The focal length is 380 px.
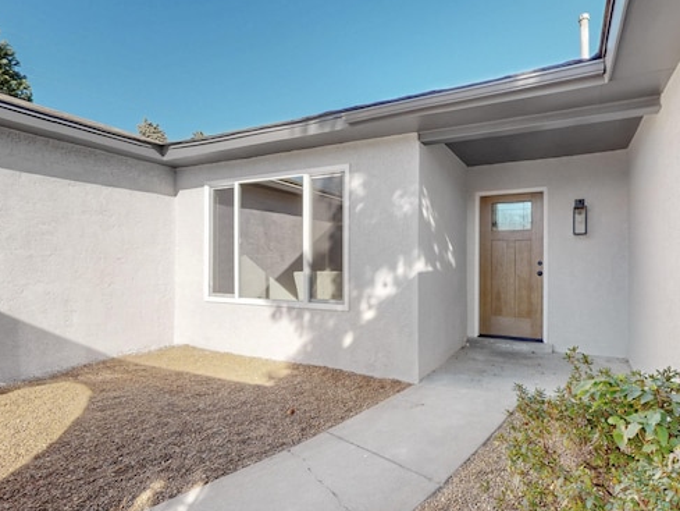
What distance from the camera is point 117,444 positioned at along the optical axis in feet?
9.65

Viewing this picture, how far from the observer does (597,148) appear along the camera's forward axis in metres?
5.28

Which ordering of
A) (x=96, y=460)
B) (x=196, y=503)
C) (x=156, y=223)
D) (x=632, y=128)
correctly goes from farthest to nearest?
1. (x=156, y=223)
2. (x=632, y=128)
3. (x=96, y=460)
4. (x=196, y=503)

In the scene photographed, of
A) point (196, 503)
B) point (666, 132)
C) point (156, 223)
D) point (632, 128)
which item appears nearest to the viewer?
point (196, 503)

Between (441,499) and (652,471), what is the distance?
53.0 inches

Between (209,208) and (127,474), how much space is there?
418cm

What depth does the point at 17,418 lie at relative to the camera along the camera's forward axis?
3425 millimetres

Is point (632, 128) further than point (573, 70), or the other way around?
point (632, 128)

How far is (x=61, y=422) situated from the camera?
3361mm

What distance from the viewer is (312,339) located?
509 centimetres

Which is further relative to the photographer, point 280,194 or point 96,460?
point 280,194

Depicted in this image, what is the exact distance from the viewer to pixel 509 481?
2.27m

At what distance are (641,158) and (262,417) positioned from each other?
4926 mm

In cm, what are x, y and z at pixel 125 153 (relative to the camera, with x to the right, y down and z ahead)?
(-305, -145, 552)

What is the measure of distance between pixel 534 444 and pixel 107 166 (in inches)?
235

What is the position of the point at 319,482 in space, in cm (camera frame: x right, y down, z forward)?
(-13, 143, 239)

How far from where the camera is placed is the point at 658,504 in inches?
40.9

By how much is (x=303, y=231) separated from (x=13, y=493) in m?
3.70

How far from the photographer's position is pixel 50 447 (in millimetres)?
2902

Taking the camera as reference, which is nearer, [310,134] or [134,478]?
[134,478]

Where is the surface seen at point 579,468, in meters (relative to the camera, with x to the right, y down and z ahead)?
(0.92, 0.82, 1.44)

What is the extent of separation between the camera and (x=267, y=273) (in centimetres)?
566

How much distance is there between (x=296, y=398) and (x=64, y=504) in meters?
2.07
